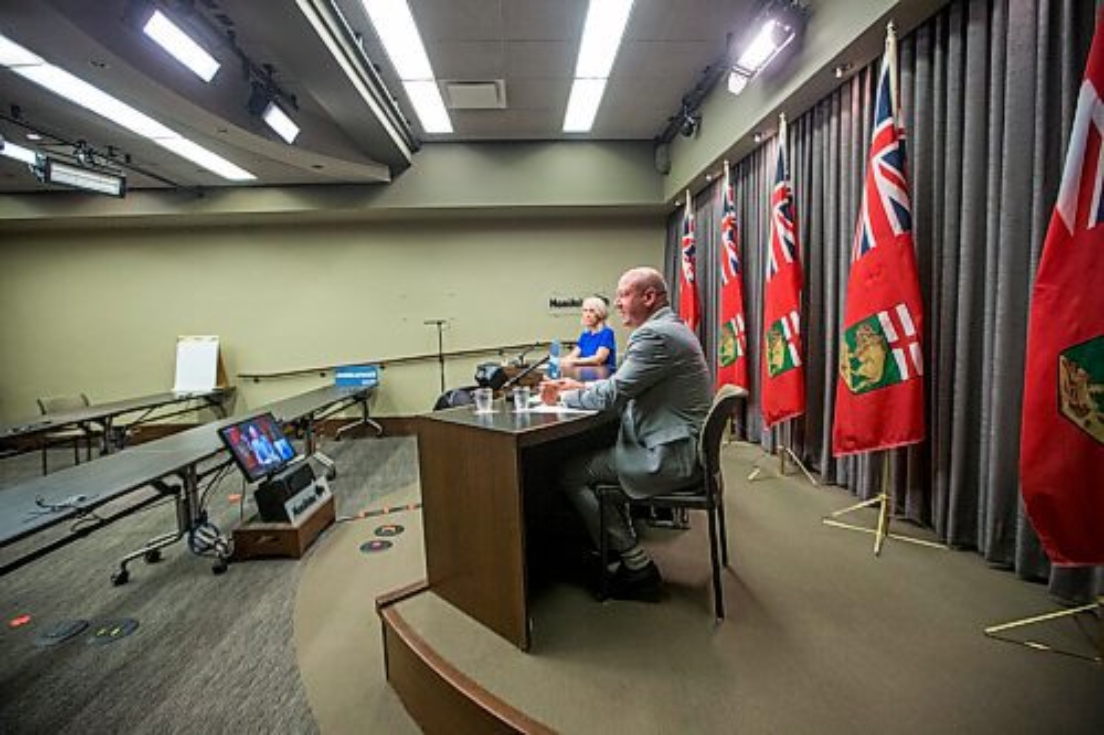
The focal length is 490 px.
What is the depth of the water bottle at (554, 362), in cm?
264.1
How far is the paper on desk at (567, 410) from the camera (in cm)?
186.0
